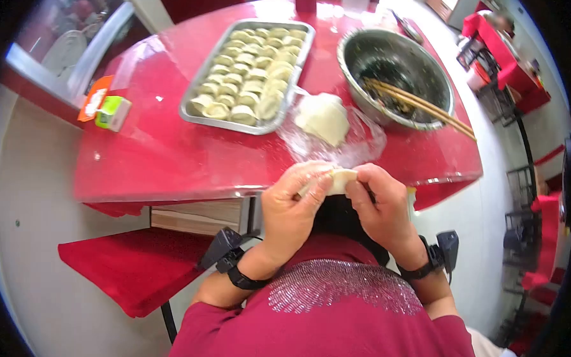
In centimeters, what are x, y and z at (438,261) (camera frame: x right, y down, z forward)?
(20.8, 11.0, 18.6)

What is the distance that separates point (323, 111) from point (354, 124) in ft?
0.215

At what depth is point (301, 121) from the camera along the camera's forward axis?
0.318 metres

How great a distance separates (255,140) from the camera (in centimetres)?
32.8

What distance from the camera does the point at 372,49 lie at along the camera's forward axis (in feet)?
1.051

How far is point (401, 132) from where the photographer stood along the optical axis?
34.0 cm

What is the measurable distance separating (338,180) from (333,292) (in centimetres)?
12.9

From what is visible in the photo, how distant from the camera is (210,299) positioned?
235 millimetres

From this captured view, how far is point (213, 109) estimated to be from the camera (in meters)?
0.328

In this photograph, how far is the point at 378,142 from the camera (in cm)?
29.9

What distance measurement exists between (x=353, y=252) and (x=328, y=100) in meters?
0.282

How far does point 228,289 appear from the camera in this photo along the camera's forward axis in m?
0.236

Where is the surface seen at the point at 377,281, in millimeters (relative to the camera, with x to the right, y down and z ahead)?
(120, 131, 206)

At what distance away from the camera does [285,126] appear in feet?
1.032

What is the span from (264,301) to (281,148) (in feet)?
0.764

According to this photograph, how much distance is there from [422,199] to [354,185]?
639mm

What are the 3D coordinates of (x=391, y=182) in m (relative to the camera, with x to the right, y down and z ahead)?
(0.106, 0.003, 0.175)
